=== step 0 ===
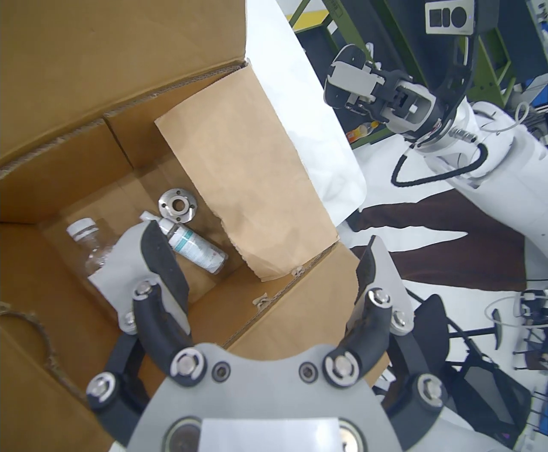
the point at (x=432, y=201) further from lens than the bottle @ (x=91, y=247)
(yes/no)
yes

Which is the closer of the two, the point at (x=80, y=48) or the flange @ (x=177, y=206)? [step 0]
the point at (x=80, y=48)

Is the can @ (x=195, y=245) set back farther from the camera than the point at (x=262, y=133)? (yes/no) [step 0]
yes

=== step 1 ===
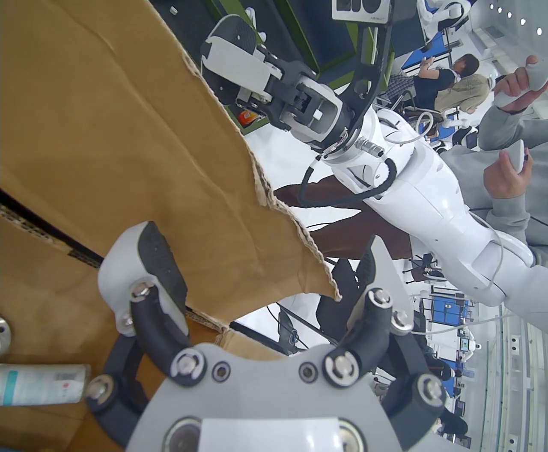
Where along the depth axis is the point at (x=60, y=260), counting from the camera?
0.221 metres

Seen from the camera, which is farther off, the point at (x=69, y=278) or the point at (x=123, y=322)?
the point at (x=69, y=278)

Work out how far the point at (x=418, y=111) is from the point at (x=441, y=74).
0.450 metres

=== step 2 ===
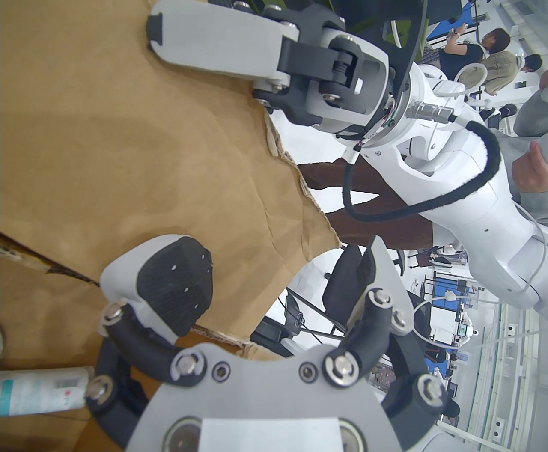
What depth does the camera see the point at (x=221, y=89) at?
0.097 metres

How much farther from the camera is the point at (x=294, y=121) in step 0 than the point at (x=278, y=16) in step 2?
0.351 metres

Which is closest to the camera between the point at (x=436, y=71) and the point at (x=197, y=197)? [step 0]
the point at (x=197, y=197)

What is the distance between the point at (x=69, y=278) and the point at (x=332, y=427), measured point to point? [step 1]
0.306 metres

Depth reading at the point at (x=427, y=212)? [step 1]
0.292 metres

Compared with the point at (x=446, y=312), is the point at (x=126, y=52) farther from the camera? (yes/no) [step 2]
no

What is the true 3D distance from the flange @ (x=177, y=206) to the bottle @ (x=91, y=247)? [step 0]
0.131 metres

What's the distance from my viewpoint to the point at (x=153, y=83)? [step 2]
0.080 metres

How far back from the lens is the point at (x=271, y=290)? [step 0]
0.239 metres

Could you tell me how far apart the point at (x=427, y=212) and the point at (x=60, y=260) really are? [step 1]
0.484 metres

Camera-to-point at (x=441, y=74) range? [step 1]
2.044 metres

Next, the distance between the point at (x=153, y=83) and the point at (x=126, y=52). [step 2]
0.013 metres

